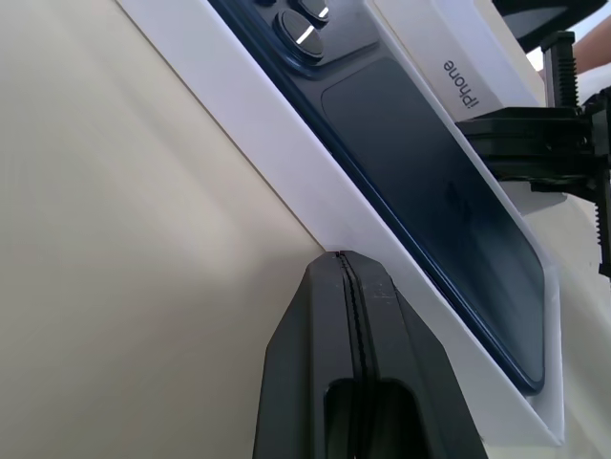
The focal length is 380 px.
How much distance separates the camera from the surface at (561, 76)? 6.7 inches
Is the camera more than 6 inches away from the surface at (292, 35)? no
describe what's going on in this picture a dark blue phone is lying back-side up in an open white box on a pale surface, with a black gripper jaw right by the box's edge. another white piece of packaging with "iphone" printed on it is behind it, next to a second black mechanical part at the right.
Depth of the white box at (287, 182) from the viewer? 3.9 inches
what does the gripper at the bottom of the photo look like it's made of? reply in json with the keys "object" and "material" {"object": "gripper", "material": "plastic"}
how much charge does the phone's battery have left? can't tell from the photo
